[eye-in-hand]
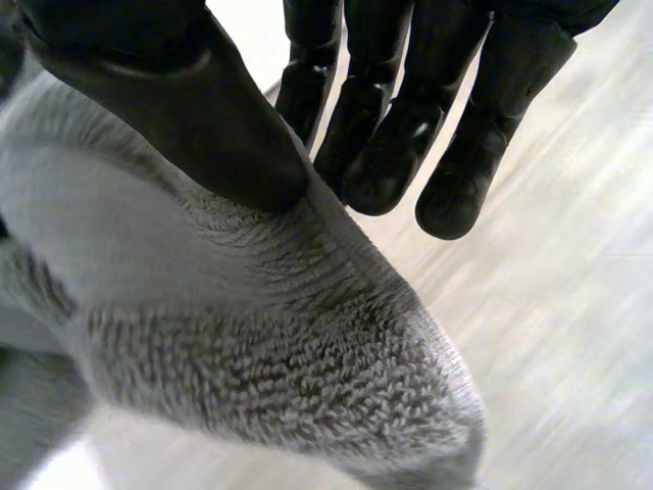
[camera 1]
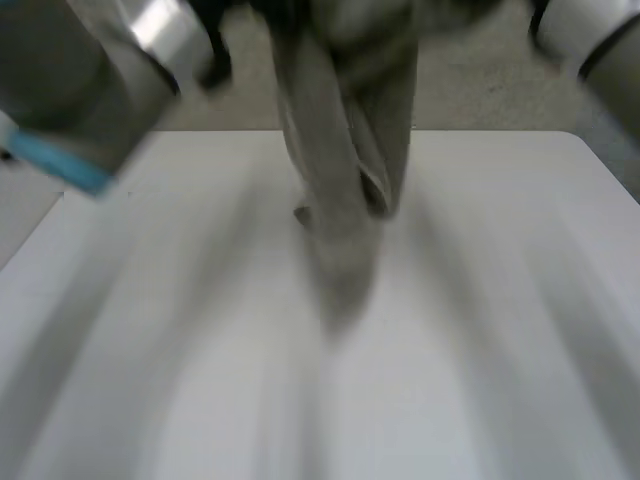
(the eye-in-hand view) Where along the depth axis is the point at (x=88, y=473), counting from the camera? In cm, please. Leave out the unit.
61.9

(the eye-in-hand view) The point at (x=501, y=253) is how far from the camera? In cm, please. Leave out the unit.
61.9

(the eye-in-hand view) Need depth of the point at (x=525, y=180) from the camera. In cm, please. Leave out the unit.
66.0

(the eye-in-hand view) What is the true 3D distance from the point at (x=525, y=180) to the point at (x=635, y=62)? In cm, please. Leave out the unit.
30.1

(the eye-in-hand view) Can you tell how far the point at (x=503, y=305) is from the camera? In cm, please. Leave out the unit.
58.2

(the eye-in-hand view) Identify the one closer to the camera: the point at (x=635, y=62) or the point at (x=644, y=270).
point at (x=644, y=270)

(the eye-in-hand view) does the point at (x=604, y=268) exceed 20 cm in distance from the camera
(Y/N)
Y.

